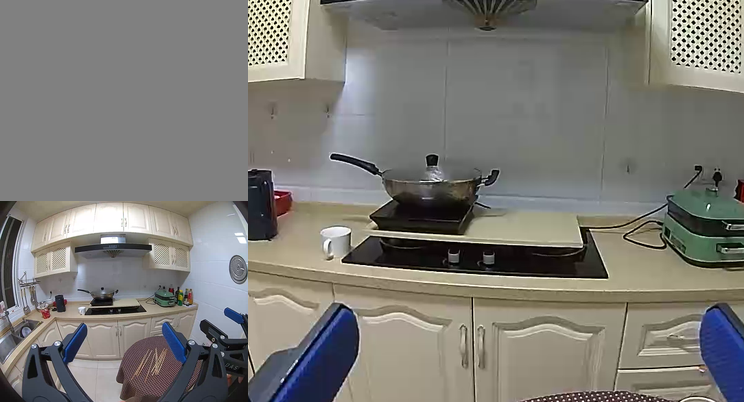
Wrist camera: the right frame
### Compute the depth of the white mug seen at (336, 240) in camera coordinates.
117.7 cm

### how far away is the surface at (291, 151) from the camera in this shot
166.6 cm

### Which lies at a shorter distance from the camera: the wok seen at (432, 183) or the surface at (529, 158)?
The wok seen at (432, 183)

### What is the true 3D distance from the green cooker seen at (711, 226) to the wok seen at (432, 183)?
81.9 cm

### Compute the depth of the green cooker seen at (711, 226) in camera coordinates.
110.7 cm

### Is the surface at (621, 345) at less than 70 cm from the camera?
No

